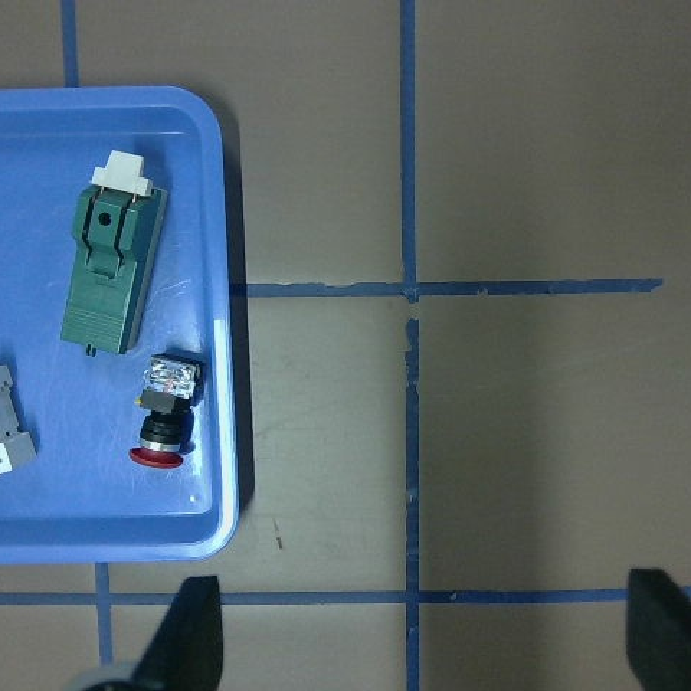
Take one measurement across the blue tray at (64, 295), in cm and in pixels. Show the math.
True size ≈ 33.4 cm
Opposite edges: (61, 90), (70, 560)
Size in the image = √((70 - 61)² + (560 - 90)²) = 470 px
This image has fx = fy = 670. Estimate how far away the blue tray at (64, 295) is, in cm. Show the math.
Depth = focal length × true size / size in the image = 670 × 33.4 / 470 = 47.6 cm
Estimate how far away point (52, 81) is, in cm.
47.7
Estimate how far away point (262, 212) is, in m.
0.49
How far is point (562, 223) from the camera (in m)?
0.49
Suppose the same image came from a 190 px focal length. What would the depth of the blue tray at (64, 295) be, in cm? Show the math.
Depth = focal length × true size / size in the image = 190 × 33.4 / 470 = 13.5 cm
